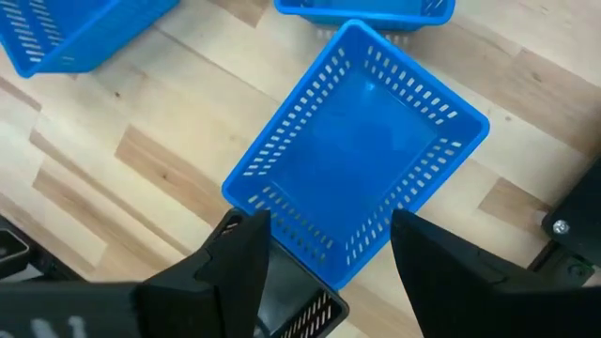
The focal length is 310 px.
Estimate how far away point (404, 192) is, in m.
0.228
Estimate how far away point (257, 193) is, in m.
0.249
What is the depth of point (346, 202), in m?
0.265
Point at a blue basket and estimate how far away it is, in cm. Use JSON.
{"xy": [358, 160], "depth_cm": 25.9}
